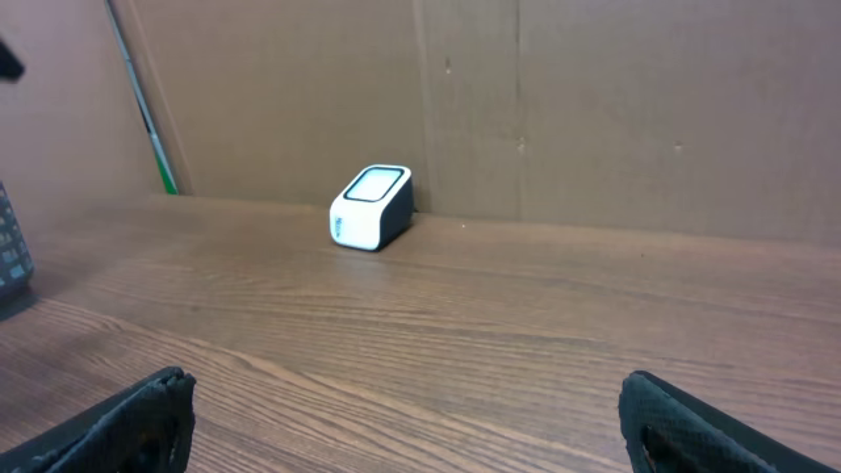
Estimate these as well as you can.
Is the small white scanner small enough across to fit a 300 millimeters opening?
Answer:
yes
